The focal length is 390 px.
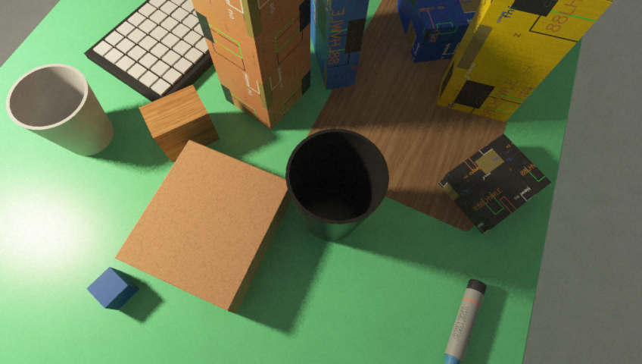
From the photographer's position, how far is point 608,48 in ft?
4.760

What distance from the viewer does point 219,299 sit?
13.49 inches

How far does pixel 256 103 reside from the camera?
1.372ft

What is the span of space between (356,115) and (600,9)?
245mm

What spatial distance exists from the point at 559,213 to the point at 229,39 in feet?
3.950

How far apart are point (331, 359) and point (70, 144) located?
339mm

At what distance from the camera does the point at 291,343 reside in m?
0.369

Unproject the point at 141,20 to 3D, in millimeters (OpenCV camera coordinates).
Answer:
(-226, -203, 490)

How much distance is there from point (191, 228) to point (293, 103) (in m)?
0.190

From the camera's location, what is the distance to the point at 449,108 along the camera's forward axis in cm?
47.1

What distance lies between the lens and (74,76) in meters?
0.396

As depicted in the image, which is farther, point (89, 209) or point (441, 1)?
point (441, 1)

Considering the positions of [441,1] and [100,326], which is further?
[441,1]

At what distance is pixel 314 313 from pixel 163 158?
0.237m

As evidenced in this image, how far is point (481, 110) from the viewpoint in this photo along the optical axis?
45.8 centimetres

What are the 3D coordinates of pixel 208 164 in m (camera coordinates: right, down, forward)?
(-0.113, -0.017, 0.391)

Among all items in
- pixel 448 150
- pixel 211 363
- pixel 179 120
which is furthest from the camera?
pixel 448 150

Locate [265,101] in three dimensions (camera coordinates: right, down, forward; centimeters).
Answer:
(-5.7, -8.2, 40.0)

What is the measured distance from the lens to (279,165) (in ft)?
1.437

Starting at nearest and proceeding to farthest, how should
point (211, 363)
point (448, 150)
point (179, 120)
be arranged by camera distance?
point (211, 363) → point (179, 120) → point (448, 150)

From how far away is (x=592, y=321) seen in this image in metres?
1.084

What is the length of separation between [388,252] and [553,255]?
3.208 feet
